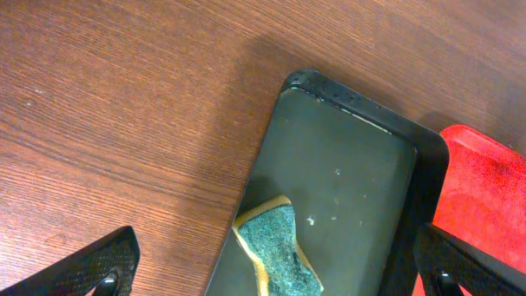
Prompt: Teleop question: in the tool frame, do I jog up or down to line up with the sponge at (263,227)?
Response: down

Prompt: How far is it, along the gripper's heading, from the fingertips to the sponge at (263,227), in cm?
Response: ~10.7 cm

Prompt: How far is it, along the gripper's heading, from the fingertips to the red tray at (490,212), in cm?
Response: ~20.3 cm

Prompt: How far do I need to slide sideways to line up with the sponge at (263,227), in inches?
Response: 0.5 in to the left

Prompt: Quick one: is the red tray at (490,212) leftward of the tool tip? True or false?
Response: false

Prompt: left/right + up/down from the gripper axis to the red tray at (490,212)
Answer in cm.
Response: 26.4 cm to the right, 16.1 cm down

